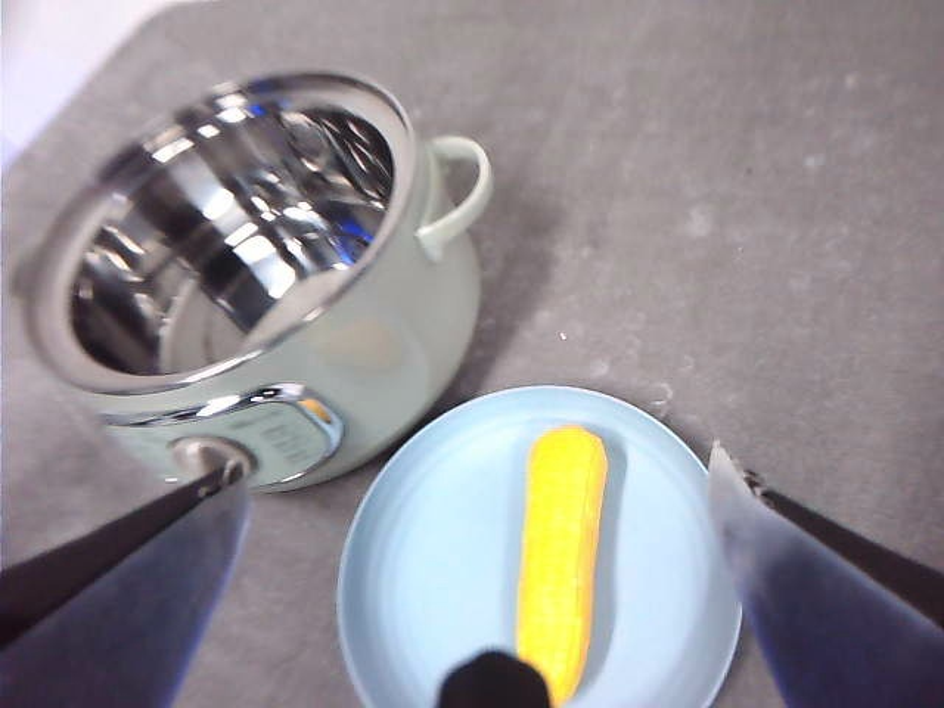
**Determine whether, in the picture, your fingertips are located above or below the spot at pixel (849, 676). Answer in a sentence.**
In the picture, the fingertips are above the spot at pixel (849, 676).

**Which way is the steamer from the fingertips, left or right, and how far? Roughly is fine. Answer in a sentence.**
The sideways correction needed to align the end effector with the steamer is 6 cm to the left.

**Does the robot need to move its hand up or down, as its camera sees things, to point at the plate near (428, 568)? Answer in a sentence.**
For the jaws to point directly at the plate, the camera frame direction is down.

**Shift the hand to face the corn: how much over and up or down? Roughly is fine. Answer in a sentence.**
In the plane perpendicular to the gripper's axis, the tool must move to align with the corn by 4 cm to the right and 13 cm down.

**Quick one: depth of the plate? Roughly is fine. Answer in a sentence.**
Seen from the camera, the plate lies at a depth of 36 cm.

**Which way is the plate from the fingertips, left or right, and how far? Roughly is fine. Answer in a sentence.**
The left/right gap between the gripper fingers and the plate measures 3 cm to the left.

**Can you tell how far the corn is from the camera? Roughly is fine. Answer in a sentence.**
From where the picture was taken, the corn is about 32 cm away.

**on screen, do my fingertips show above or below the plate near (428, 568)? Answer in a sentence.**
The fingertips appear above the plate near (428, 568) in the picture.

